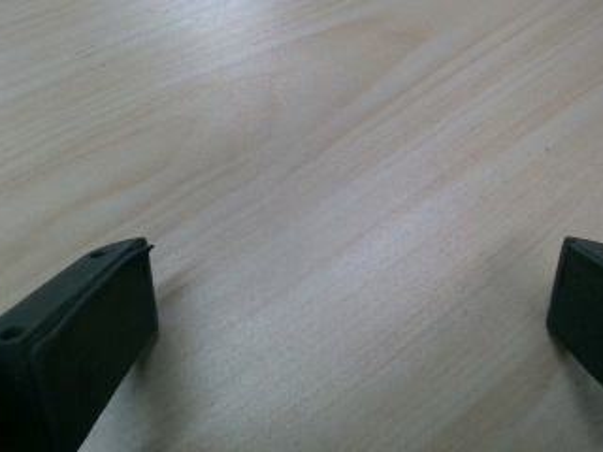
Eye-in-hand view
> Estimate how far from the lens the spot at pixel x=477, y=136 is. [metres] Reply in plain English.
Close to 0.123 metres.
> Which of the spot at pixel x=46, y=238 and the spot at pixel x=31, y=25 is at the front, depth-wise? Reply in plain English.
That's the spot at pixel x=46, y=238.
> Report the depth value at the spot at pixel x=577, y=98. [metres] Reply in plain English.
The spot at pixel x=577, y=98 sits about 0.129 metres away.
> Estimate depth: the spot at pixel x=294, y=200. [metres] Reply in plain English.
Somewhere near 0.113 metres.
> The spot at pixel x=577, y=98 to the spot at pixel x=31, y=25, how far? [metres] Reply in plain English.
About 0.190 metres, straight-line.
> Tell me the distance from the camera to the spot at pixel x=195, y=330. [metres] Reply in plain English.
Approximately 0.097 metres.
